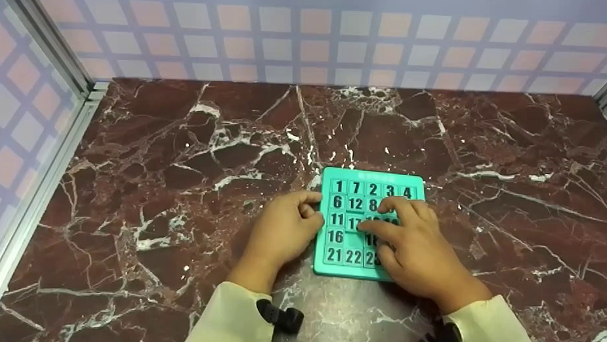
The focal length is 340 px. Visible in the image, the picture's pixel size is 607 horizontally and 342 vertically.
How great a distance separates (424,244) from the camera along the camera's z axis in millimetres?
485

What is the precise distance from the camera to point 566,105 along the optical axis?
0.753m

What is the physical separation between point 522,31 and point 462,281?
1.697 feet

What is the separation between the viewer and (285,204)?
1.719ft

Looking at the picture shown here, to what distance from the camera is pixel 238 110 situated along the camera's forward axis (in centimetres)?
72.8

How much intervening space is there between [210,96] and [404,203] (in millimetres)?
469

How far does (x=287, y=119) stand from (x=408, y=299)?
410 millimetres

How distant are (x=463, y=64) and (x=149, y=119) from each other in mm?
673

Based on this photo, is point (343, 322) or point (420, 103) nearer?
point (343, 322)

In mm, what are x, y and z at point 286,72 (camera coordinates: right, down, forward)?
(-37, -218, 761)

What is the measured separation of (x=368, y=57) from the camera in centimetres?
71.8

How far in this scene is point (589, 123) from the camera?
719mm

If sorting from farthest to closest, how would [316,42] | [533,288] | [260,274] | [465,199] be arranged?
1. [316,42]
2. [465,199]
3. [533,288]
4. [260,274]

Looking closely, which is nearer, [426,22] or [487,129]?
[426,22]

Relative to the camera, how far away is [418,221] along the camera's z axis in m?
0.506

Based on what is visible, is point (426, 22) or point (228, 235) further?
point (426, 22)

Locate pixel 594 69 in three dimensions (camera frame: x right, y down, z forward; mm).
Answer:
(659, -229, 719)

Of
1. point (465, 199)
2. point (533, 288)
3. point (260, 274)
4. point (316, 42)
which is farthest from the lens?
point (316, 42)

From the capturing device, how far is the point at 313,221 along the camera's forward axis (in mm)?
530

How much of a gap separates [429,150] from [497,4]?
0.986ft

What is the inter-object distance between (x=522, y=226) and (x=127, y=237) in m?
0.670

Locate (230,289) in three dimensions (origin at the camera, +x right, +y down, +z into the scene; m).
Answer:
(-0.090, 0.147, 0.446)

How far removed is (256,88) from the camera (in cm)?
76.2
